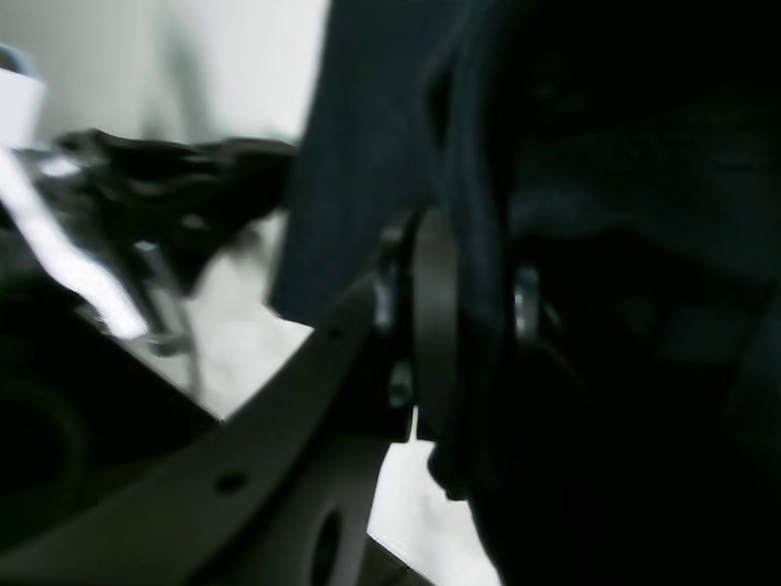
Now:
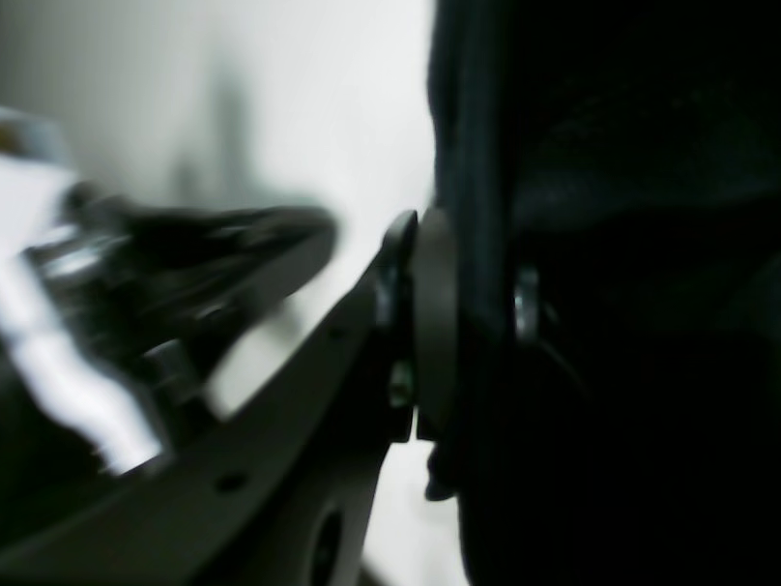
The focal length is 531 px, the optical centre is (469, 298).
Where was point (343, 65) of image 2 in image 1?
[275, 25]
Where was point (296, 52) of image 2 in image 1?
[237, 16]
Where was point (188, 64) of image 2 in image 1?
[147, 30]
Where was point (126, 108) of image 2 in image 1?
[92, 72]
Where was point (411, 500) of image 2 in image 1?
hidden
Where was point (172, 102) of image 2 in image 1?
[134, 64]
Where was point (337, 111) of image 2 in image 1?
[272, 63]
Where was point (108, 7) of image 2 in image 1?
out of view
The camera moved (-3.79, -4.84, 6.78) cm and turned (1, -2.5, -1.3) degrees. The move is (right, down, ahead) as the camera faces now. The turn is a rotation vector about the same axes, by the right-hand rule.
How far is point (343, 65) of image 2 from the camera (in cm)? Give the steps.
In image 1: (275, 25)
Lens distortion: small
Without the rotation = (275, 25) rotated by (-1, 2.5, 1.3) degrees = (308, 36)
Parallax in x = 308 - 343 = -35 px
Pixels from centre = 308 - 469 = -161 px
Depth = (focal length * move right - pixels from centre * move ahead) / parallax = (531 * (-3.79) - (-161) * 6.78) / (-35) = (-2012.49 - (-1091.58)) / (-35) = -920.91 / (-35) = 26.3 cm
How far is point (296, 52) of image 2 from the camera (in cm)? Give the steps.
In image 1: (237, 16)
Lens distortion: small
Without the rotation = (237, 16) rotated by (-1, 2.5, 1.3) degrees = (272, 28)
Parallax in x = 272 - 296 = -24 px
Pixels from centre = 272 - 469 = -197 px
Depth = (focal length * move right - pixels from centre * move ahead) / parallax = (531 * (-3.79) - (-197) * 6.78) / (-24) = (-2012.49 - (-1335.66)) / (-24) = -676.83 / (-24) = 28.2 cm
